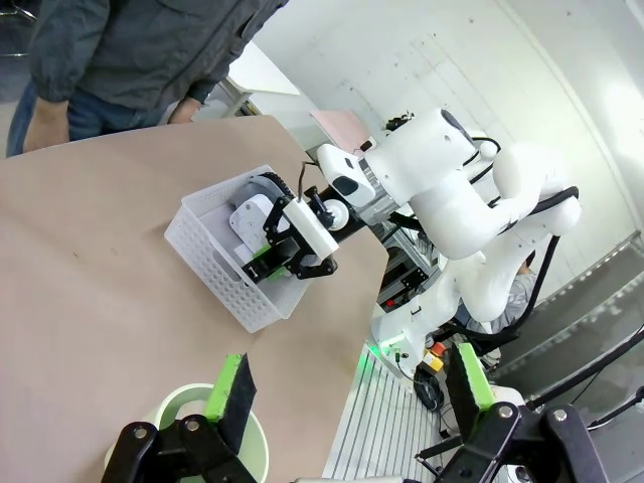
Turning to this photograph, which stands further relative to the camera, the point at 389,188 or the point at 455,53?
the point at 455,53

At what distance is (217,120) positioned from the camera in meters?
0.799

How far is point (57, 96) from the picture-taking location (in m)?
0.414

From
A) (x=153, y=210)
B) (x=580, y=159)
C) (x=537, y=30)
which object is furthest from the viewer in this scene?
(x=580, y=159)

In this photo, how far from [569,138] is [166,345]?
3.402 m

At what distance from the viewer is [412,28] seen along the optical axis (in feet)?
8.945

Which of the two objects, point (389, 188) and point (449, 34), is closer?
point (389, 188)

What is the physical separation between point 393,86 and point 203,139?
8.981 ft

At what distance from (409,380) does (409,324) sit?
0.200 m

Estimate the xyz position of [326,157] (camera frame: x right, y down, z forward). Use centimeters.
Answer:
(0.5, -10.9, 43.6)

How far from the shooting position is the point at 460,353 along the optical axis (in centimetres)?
13.4

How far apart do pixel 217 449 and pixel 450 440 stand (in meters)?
0.729

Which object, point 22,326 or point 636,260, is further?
point 636,260

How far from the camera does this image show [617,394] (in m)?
2.102

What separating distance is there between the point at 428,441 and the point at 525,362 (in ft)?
9.425

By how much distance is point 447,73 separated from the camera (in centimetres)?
279.9

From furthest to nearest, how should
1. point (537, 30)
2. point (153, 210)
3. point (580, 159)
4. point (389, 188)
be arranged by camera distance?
1. point (580, 159)
2. point (537, 30)
3. point (153, 210)
4. point (389, 188)

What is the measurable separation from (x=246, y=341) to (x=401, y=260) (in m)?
1.913

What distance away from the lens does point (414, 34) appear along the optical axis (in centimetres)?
274.7

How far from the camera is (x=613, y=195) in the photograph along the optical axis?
2.663m

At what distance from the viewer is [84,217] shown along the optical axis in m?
0.393

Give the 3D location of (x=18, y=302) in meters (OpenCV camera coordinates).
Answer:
(-0.305, 0.056, 0.273)

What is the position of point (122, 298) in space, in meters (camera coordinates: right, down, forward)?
(-0.235, 0.060, 0.381)
